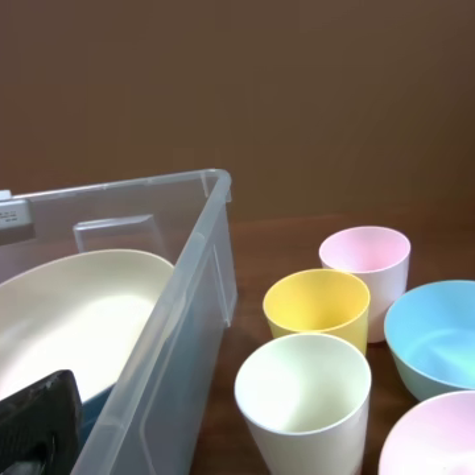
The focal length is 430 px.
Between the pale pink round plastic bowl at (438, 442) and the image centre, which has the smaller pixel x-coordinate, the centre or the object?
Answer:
the centre
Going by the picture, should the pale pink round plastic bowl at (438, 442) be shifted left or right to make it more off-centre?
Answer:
right
